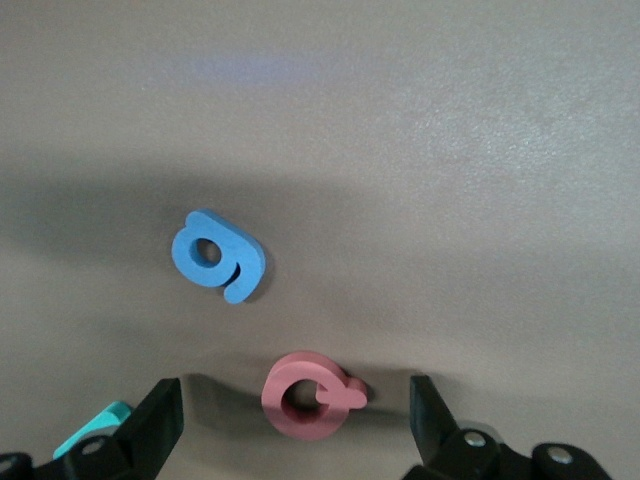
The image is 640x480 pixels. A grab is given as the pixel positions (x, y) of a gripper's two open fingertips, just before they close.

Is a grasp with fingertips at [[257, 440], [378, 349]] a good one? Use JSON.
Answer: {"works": true}

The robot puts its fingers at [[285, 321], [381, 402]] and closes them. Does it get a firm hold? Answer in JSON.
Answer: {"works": false, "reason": "slips"}

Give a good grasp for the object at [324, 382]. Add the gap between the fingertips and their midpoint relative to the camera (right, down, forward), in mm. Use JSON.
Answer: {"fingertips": [[236, 378], [393, 402]], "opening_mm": 61, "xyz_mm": [-3, 57, 148]}

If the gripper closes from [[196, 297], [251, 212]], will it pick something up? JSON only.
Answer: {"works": true}

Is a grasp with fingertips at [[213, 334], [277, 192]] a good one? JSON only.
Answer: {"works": true}

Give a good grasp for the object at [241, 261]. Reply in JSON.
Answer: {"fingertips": [[193, 307], [255, 201]]}

